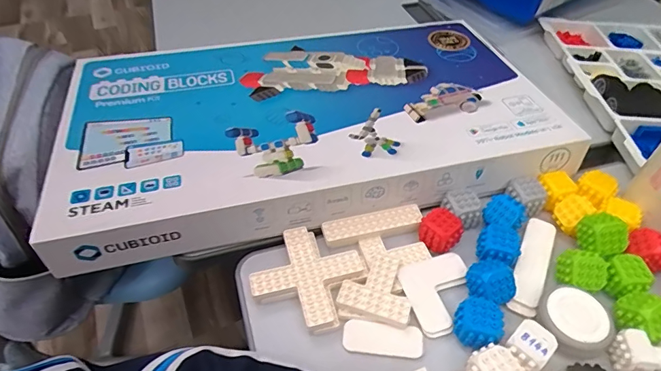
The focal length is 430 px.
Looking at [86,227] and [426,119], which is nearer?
[86,227]

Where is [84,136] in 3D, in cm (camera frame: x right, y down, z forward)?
(-25.1, -5.0, 43.8)

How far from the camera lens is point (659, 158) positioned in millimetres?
414

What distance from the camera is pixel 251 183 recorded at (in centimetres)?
40.4

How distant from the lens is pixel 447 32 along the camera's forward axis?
2.055 ft

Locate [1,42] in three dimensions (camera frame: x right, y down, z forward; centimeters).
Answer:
(-38.5, -16.7, 50.2)

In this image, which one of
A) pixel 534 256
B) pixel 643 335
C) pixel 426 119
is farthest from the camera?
pixel 426 119

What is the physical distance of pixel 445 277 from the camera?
399mm

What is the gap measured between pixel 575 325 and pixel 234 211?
307 millimetres

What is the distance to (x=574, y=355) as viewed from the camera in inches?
13.83

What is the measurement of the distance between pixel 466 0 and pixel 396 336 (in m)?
0.702

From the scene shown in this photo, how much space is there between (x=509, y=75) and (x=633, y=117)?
0.162 meters

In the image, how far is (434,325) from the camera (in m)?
0.370

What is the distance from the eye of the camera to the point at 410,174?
0.417 meters

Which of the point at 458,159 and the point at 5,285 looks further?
the point at 5,285

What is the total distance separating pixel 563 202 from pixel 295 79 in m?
0.333

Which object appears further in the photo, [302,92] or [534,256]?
[302,92]

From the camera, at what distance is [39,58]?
496mm

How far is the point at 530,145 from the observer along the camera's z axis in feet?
1.481

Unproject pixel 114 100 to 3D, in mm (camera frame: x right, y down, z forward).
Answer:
(-241, -94, 478)

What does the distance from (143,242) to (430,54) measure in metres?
0.426

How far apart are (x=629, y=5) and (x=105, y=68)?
3.142 ft

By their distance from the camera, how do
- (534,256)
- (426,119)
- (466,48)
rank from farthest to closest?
(466,48) > (426,119) > (534,256)
